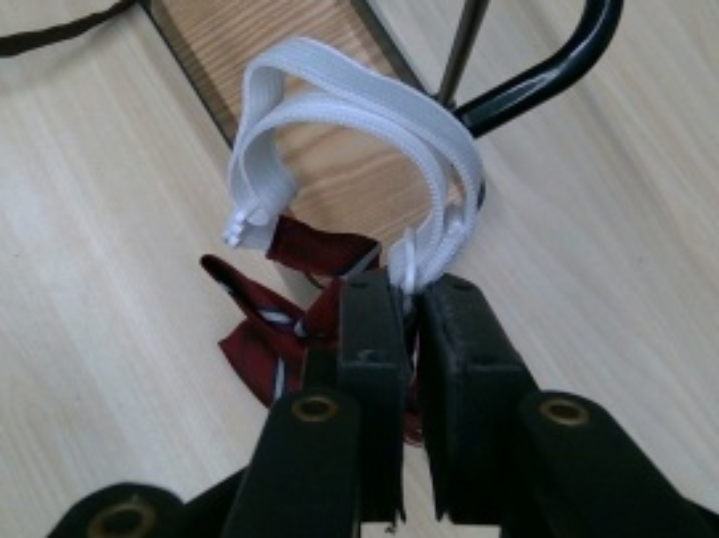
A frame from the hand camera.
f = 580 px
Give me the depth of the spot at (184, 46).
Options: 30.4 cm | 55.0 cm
30.4 cm
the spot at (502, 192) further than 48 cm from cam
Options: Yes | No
No
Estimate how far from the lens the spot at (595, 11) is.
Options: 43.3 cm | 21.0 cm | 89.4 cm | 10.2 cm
10.2 cm
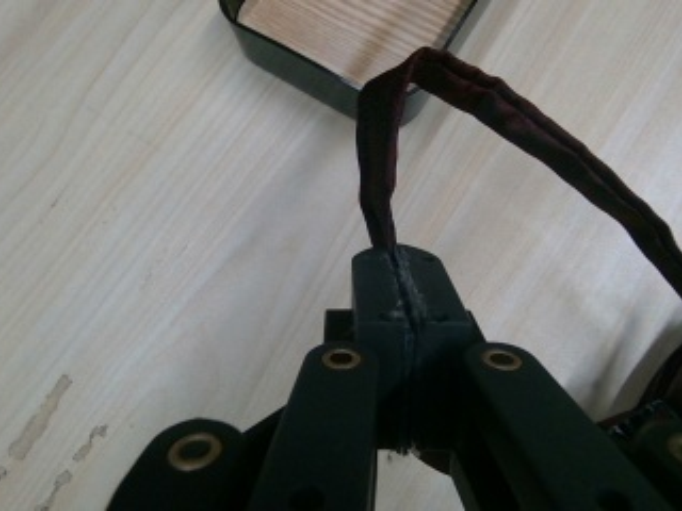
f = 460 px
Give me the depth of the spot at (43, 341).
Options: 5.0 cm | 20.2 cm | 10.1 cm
20.2 cm
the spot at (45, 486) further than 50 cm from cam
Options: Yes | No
No
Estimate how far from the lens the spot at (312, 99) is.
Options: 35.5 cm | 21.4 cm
21.4 cm
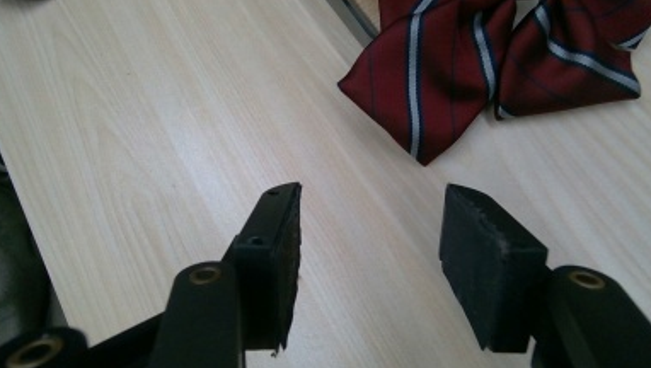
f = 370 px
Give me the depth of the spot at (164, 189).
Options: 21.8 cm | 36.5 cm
21.8 cm
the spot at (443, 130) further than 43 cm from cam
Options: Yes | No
No
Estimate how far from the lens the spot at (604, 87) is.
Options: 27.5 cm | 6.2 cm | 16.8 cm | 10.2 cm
16.8 cm
